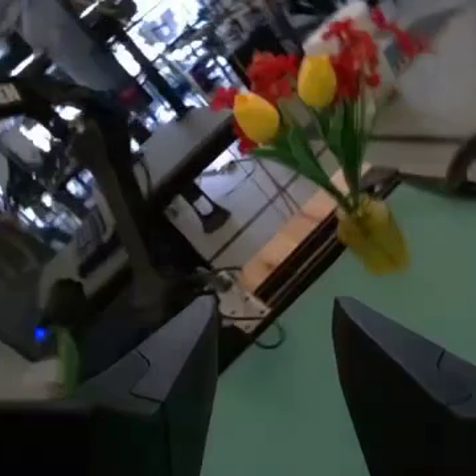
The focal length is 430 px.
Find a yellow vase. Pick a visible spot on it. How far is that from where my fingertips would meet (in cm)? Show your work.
Where the fingertips would meet: pixel (279, 312), depth ≈ 10.9 cm
Yellow vase: pixel (370, 236), depth ≈ 53.3 cm
Forward = object depth - fingertip depth = 53.3 - 10.9 = 42.4 cm
Right of the fingertips ≈ 15.4 cm
Down from the fingertips ≈ -2.3 cm
Total distance = sqrt(forward^2 + right^2 + down^2) = sqrt(42.4^2 + 15.4^2 + (-2.3)^2) = 45.2 cm
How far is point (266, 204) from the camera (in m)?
2.972
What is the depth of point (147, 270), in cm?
55.1
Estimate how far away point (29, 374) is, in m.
1.467
